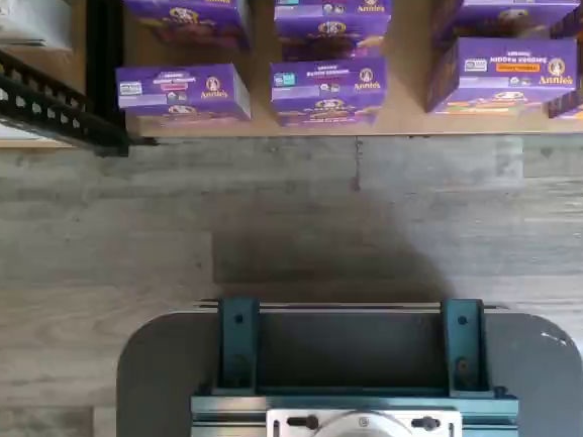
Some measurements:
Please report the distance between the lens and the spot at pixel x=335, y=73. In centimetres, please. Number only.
72
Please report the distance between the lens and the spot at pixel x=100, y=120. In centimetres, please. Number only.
85
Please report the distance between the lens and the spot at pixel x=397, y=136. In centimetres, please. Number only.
99
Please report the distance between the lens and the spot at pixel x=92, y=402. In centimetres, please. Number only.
102
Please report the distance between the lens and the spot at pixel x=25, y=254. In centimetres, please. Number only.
103
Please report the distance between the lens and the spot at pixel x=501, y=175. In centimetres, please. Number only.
98
